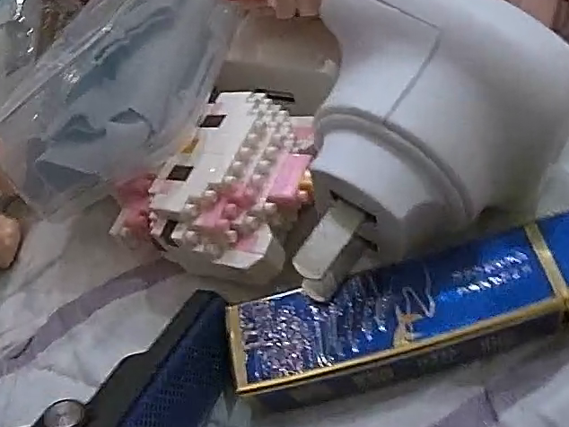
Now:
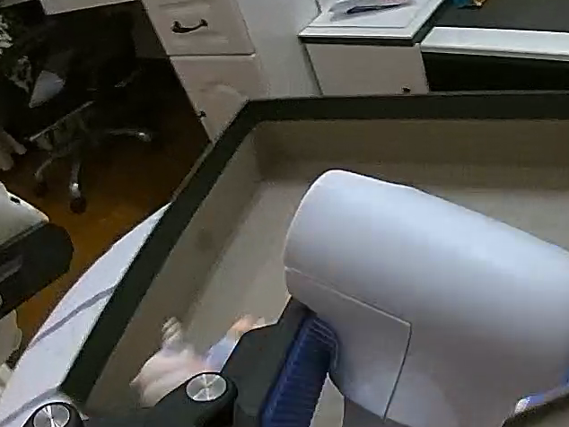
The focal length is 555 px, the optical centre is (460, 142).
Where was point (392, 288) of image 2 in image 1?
moved
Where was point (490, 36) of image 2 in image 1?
out of view
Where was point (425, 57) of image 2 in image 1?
out of view
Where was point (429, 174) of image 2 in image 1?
out of view
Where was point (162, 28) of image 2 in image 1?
out of view
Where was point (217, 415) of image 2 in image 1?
on the gripper
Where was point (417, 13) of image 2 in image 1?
out of view
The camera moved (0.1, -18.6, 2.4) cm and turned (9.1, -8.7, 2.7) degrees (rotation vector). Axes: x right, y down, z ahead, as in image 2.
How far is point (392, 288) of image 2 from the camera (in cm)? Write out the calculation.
In image 1: it moved, so can't triangulate
Depth by eye ≈ 8.6 cm
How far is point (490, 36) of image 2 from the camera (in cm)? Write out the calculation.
In image 1: out of view, so can't triangulate
Depth by eye ≈ 110.4 cm
